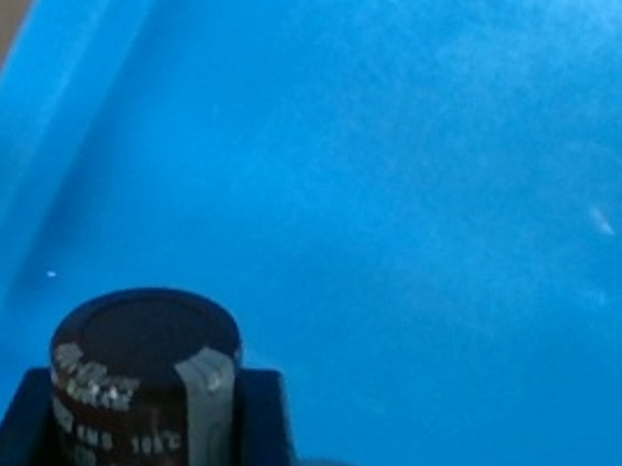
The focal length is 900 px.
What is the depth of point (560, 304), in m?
0.241
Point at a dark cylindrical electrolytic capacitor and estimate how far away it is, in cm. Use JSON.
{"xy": [140, 455], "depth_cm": 12.9}
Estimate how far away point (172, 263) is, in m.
0.230
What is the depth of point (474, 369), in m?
0.246
